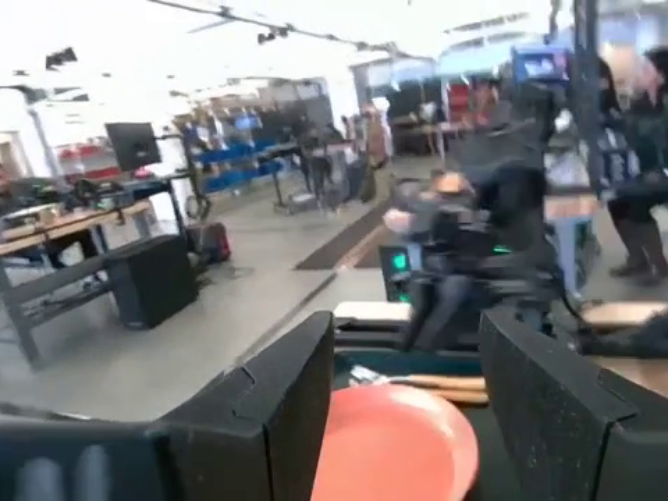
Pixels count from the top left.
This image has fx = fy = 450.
**Does the orange cutlery handle @ <446, 382> or the spot at pixel <137, 223> sit farther from the camera?**
spot at pixel <137, 223>

**Quick one: depth of the spot at pixel <7, 322> (m)?**
3.17

**Guess how far the spot at pixel <341, 386> is from the lens. Measure in m.**
0.70

**What is the depth value of the spot at pixel <228, 103> (m)?**
5.70

